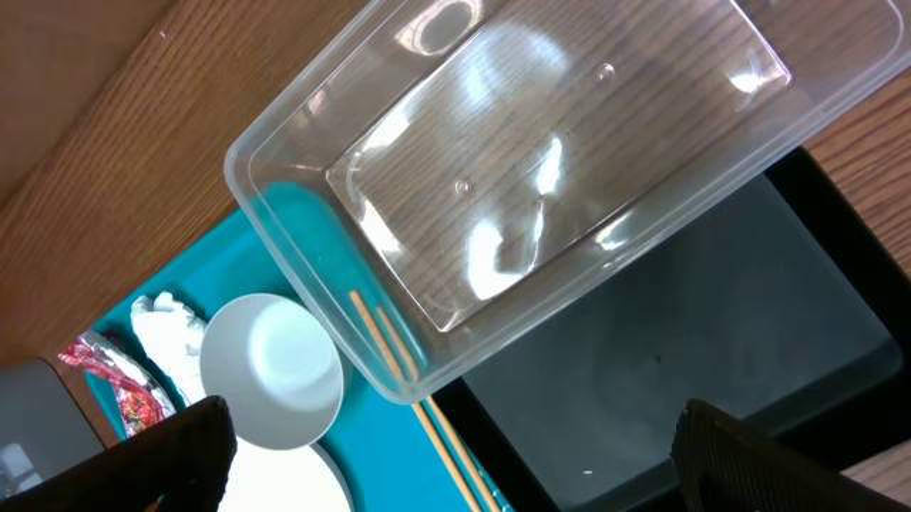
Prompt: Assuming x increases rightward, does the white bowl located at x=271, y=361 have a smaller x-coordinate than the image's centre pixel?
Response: yes

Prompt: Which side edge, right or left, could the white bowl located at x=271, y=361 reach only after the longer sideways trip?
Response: right

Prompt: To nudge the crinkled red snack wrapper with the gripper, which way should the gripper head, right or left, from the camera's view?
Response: left

